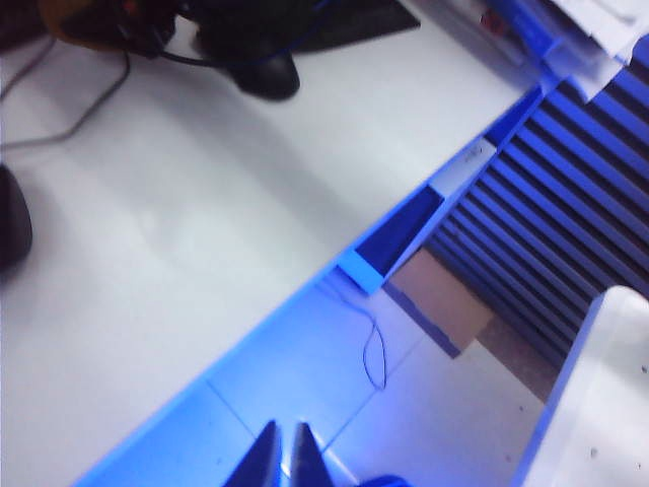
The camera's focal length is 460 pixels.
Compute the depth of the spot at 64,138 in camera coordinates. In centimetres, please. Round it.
38 cm

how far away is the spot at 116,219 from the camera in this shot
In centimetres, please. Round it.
36 cm

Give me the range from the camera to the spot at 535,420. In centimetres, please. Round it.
121 cm

